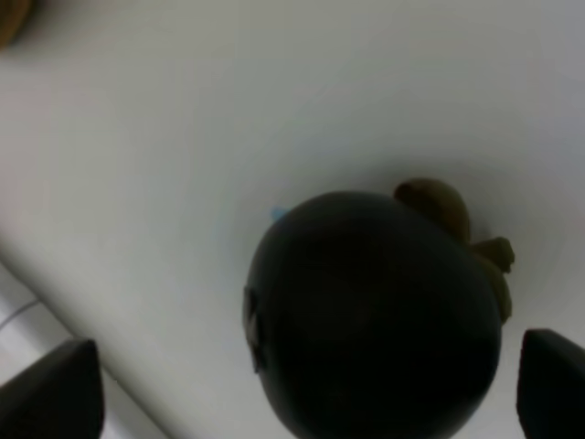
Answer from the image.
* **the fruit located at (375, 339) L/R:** right
